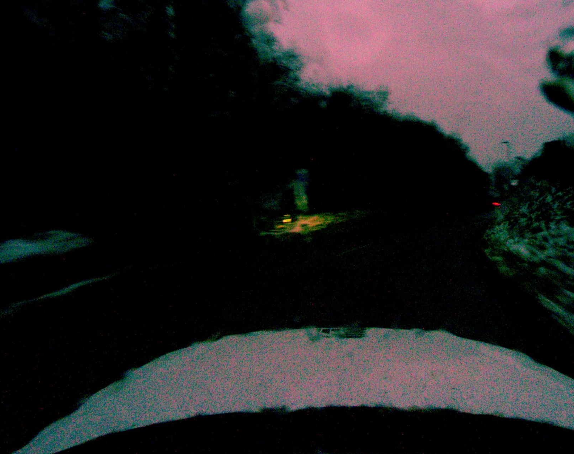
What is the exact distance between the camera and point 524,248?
722 cm

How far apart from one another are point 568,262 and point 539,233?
10.5 ft

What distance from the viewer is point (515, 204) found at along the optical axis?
54.3ft

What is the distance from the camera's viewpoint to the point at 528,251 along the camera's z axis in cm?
666

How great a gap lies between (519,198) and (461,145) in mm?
27545

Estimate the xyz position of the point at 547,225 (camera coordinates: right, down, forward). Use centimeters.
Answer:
(677, -3, 815)

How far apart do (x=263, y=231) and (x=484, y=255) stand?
33.4ft

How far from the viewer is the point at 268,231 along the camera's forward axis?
16112mm

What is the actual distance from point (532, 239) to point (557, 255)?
2170 millimetres

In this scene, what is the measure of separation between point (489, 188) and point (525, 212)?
2667 cm

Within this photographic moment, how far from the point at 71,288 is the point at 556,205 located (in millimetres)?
12413

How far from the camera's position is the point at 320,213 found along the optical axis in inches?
692

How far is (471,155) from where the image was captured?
45.5m

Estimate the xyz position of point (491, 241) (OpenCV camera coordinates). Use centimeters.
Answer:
(564, 40, 892)

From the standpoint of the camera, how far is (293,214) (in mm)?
15108

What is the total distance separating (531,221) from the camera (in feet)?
33.3

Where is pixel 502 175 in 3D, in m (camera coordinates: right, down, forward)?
(23.48, -5.50, 34.59)

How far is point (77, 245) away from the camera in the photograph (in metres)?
9.07
